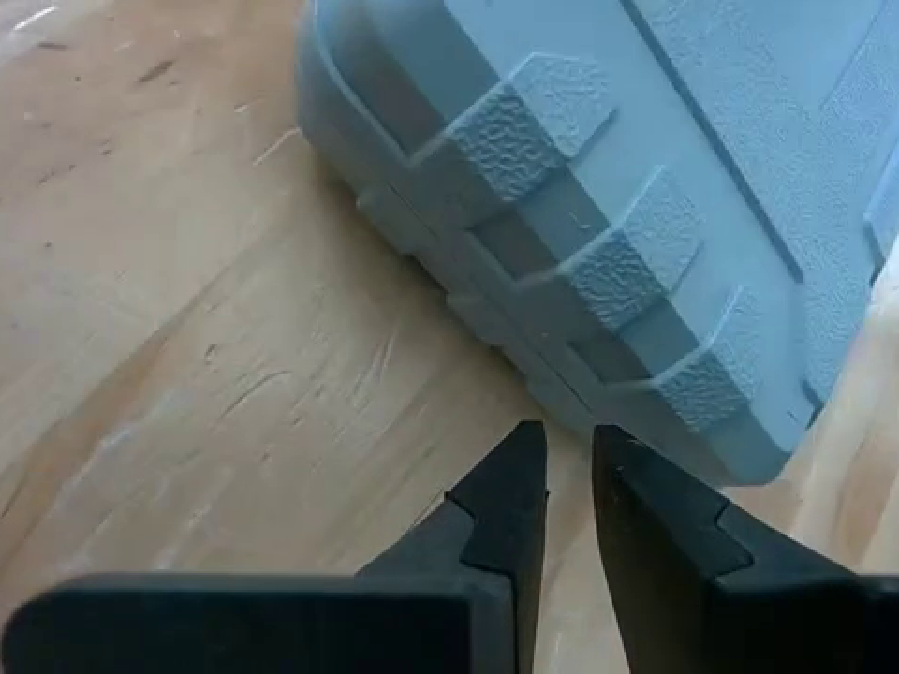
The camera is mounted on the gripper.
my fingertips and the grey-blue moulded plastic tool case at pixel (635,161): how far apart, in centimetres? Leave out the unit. 5.1
